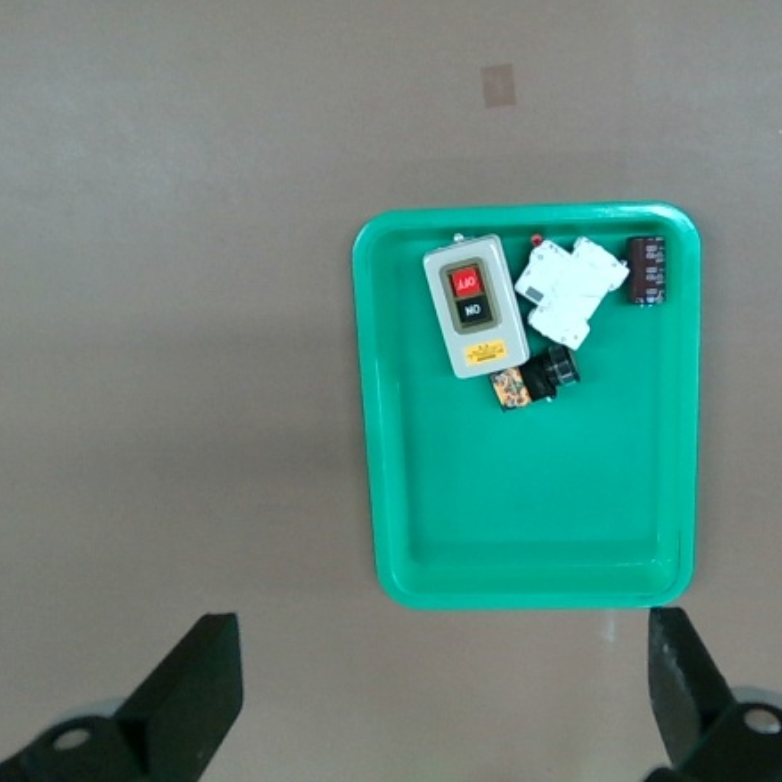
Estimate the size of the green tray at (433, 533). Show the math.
Actual size ≈ 33.3 cm
Edges: (526, 205), (526, 608)
Size in pixels = 608 - 205 = 403 px
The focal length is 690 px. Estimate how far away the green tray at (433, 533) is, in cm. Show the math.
Distance = focal length * actual size / size in pixels = 690 * 33.3 / 403 = 57.0 cm
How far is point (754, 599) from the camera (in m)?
0.60
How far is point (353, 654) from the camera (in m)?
0.63
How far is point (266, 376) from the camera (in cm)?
57.9
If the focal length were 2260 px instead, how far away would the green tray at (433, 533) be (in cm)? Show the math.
Distance = focal length * actual size / size in pixels = 2260 * 33.3 / 403 = 186.7 cm
